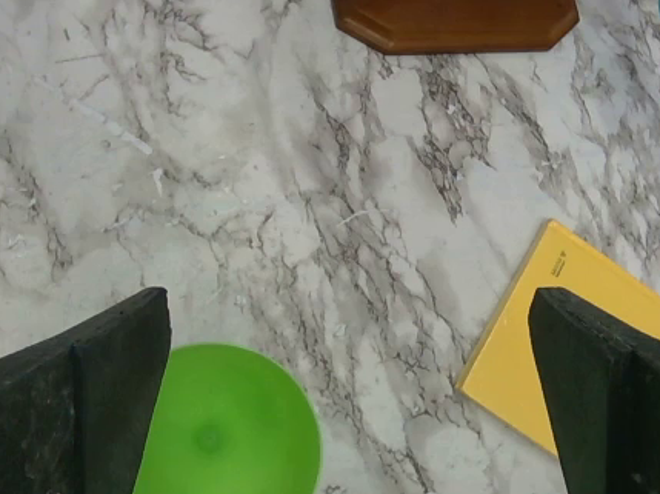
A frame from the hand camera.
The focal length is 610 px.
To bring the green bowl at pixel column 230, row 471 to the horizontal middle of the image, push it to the right.
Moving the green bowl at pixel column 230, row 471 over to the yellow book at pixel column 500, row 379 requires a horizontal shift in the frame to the right.
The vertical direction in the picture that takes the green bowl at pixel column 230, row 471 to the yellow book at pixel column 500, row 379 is up.
